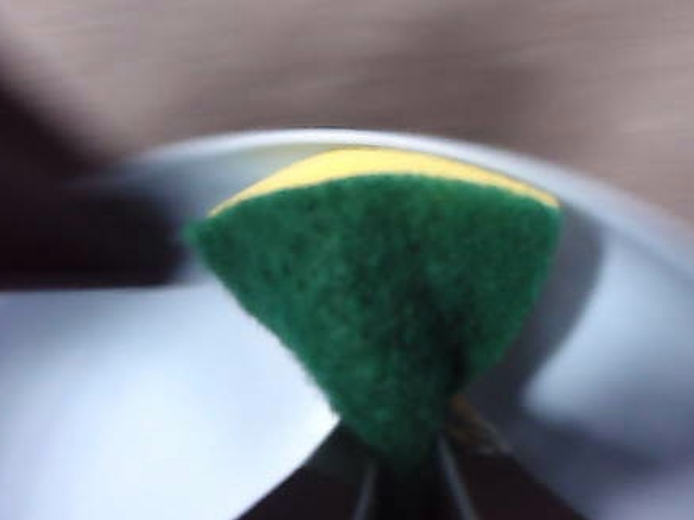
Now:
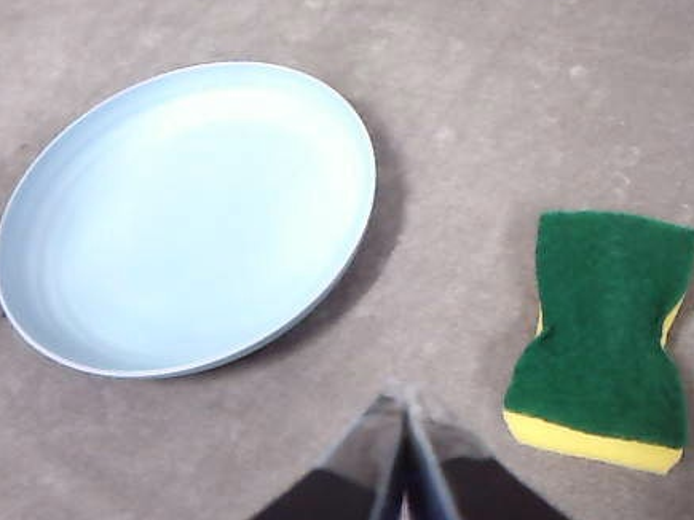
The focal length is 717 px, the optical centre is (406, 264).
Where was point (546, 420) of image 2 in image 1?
out of view
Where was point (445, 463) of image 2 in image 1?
on the gripper
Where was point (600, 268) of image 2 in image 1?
out of view
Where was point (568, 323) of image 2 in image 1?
out of view
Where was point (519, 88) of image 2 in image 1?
out of view
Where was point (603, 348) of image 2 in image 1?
out of view
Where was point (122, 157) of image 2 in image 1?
hidden
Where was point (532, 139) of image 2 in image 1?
out of view
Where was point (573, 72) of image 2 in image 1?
out of view
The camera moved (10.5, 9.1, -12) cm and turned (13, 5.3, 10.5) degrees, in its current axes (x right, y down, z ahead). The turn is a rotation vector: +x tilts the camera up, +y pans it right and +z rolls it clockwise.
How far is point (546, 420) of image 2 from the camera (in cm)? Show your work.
Same point in image 1: out of view, so can't triangulate
Estimated depth ≈ 27.3 cm
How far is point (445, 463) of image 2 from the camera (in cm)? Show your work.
Same point in image 1: it moves with the camera, so can't triangulate
Estimated depth ≈ 9.8 cm
